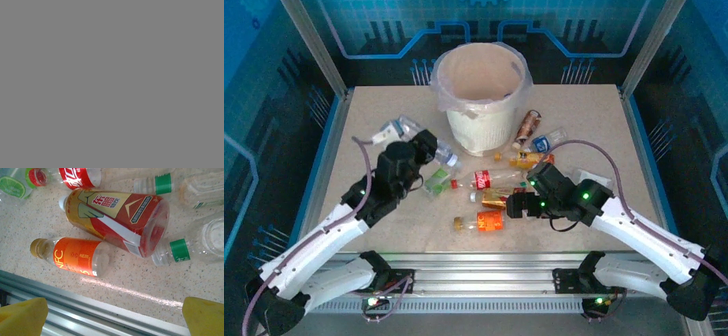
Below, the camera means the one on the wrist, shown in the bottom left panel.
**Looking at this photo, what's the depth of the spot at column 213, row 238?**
15.0cm

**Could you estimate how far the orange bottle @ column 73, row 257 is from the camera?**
20.5cm

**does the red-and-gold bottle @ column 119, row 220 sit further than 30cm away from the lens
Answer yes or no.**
No

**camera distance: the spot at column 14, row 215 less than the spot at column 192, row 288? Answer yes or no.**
No

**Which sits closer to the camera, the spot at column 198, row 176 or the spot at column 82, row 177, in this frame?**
The spot at column 198, row 176

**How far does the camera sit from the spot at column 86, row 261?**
19.7cm

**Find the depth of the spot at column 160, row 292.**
22.8cm

